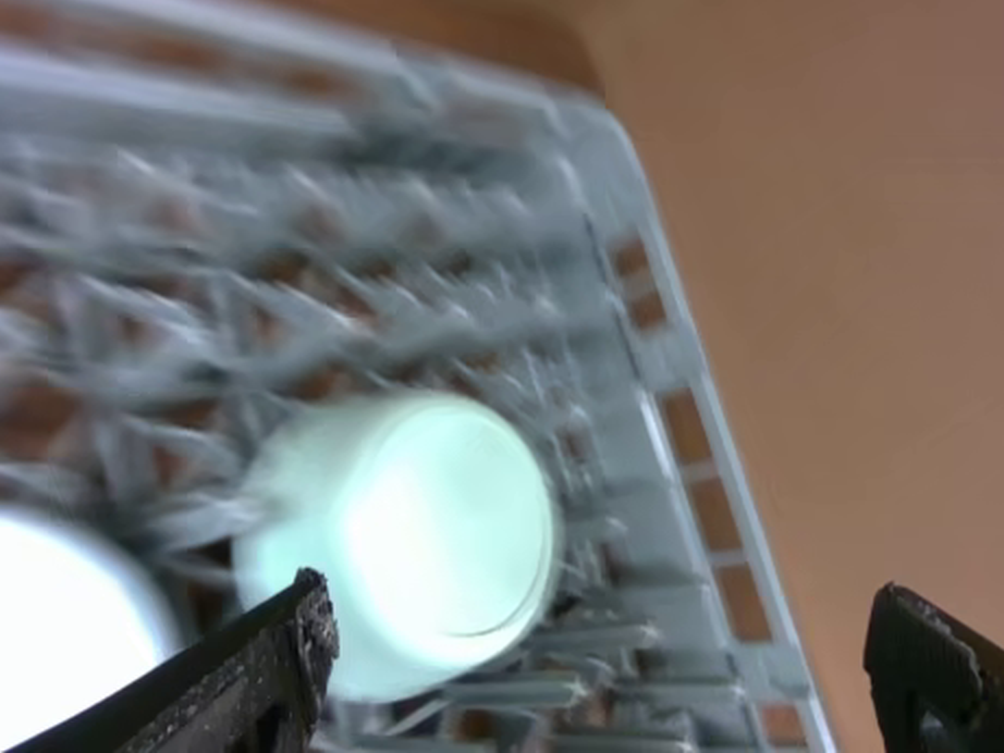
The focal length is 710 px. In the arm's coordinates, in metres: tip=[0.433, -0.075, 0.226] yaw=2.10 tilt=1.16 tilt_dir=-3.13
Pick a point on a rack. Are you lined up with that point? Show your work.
Rack: pixel (410, 253)
Where the gripper would land if it went straight down: (75, 680)
Gap right in the picture ≈ 0.086 m
Gap up in the picture ≈ 0.212 m
Picture right, in the arm's axes = (cos(yaw), sin(yaw)) = (cos(2.10), sin(2.10)) = (-0.505, 0.863)
Picture up, in the arm's axes = (-sin(yaw), cos(yaw)) = (-0.863, -0.505)
Move = gap right * picture right + gap up * picture up = 0.086 * (-0.505, 0.863) + 0.212 * (-0.863, -0.505) = (-0.226, -0.033) m
Target = tip + move = (0.433, -0.075) + (-0.226, -0.033) = (0.207, -0.108) m
Distance to move = sqrt((-0.226)^2 + (-0.033)^2) = 0.228 m
Lined up (within 0.02 m)? 0.228 >= 0.02, so no
